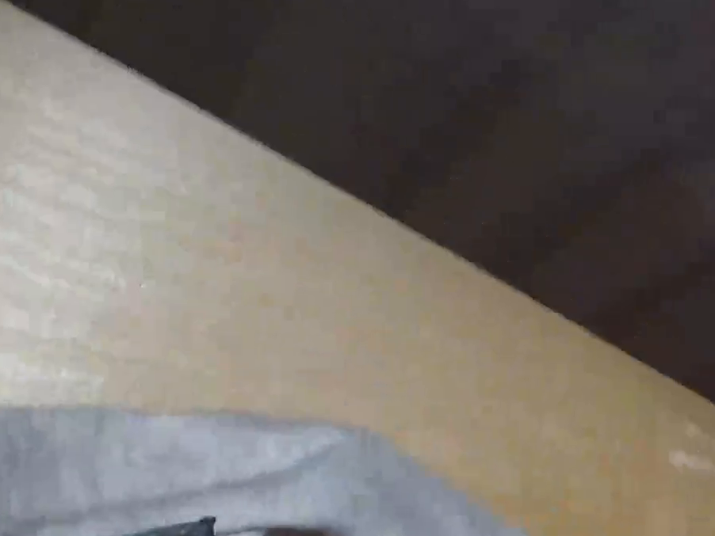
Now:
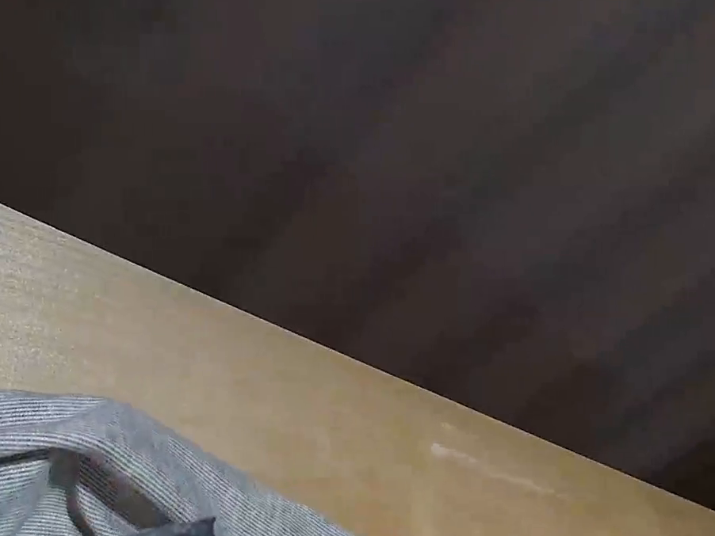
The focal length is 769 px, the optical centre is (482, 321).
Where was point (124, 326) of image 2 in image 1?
[344, 284]
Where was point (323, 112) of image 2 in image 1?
[547, 16]
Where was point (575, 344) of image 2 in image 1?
out of view
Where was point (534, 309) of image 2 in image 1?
out of view
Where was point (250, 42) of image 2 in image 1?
out of view
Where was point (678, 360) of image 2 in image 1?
out of view
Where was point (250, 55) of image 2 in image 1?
out of view
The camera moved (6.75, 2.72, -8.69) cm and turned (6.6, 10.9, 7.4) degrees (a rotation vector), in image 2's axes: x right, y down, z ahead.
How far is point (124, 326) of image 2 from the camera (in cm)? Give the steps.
Match in image 1: (344, 284)
Lens distortion: too large to triangulate
Depth by eye ≈ 36.9 cm
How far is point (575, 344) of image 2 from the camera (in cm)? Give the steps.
Match in image 1: out of view, so can't triangulate
Depth by eye ≈ 129.6 cm
